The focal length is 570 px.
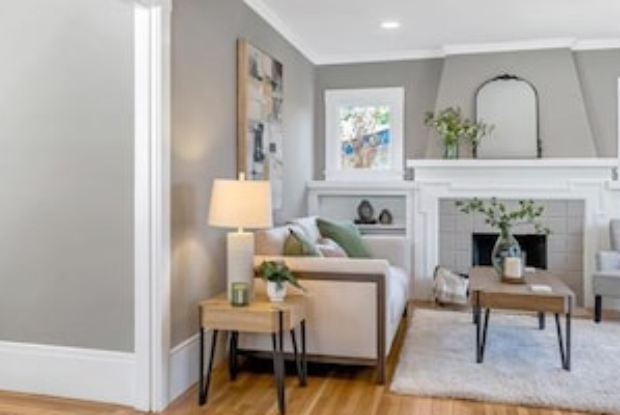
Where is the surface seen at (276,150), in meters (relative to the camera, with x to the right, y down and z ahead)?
(-0.30, -0.49, 4.92)

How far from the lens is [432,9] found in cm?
468

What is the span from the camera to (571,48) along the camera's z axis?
5694 mm

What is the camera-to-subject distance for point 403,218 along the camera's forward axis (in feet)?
20.5

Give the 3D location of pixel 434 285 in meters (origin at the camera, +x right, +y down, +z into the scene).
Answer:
(1.21, 0.76, 5.69)

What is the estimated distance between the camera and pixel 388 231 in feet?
20.4

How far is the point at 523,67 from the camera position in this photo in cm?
575

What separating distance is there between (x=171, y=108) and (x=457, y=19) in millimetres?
2976

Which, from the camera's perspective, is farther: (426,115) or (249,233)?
(426,115)

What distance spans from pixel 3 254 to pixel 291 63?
325 cm

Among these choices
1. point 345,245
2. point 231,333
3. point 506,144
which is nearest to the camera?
point 231,333

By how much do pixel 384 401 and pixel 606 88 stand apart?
429cm

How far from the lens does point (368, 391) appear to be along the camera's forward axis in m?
3.25

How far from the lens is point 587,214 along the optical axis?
5.59 m

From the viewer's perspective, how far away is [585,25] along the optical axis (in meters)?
5.16

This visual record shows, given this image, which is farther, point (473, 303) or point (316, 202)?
point (316, 202)

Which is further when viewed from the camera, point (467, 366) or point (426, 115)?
point (426, 115)

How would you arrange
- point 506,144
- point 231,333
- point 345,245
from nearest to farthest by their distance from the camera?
point 231,333 < point 345,245 < point 506,144

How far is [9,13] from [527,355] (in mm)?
3823

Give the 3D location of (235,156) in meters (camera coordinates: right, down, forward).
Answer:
(-0.54, -0.36, 4.03)

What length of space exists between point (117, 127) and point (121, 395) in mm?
1418

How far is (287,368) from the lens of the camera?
364 cm

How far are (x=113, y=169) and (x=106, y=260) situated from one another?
1.62 feet
